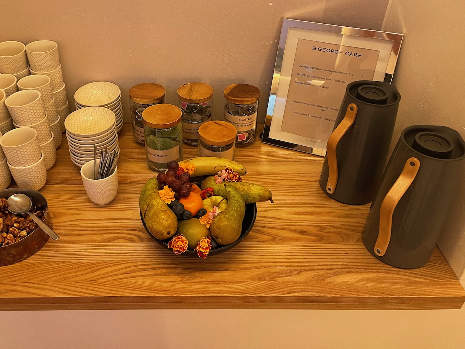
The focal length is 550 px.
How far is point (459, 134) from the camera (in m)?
0.923
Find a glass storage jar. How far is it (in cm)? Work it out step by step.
Position in the image: (162, 135)
Edge pixels: (162, 103), (162, 171)
Span in the image = 171 - 103 = 68 px
True span ≈ 14.2 cm
Distance from the camera = focal length * true span / span in the image = 550 * 14.2 / 68 = 114.9 cm
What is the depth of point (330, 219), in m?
1.083
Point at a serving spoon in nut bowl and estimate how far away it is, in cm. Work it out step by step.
Position in the image: (24, 208)
Edge pixels: (10, 196), (58, 238)
Span in the image = sqrt((58 - 10)^2 + (238 - 196)^2) = 64 px
True span ≈ 12.2 cm
Distance from the camera = focal length * true span / span in the image = 550 * 12.2 / 64 = 104.8 cm
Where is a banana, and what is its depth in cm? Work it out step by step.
Position in the image: (212, 165)
Edge pixels: (179, 164), (246, 169)
Span in the image = sqrt((246 - 179)^2 + (169 - 164)^2) = 67 px
True span ≈ 13.3 cm
Distance from the camera = focal length * true span / span in the image = 550 * 13.3 / 67 = 109.2 cm
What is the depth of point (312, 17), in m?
1.186
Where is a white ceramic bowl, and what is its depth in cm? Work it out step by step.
Position in the image: (90, 122)
Edge pixels: (64, 126), (115, 118)
Span in the image = sqrt((115 - 64)^2 + (126 - 118)^2) = 52 px
True span ≈ 11.2 cm
Distance from the camera = focal length * true span / span in the image = 550 * 11.2 / 52 = 118.5 cm
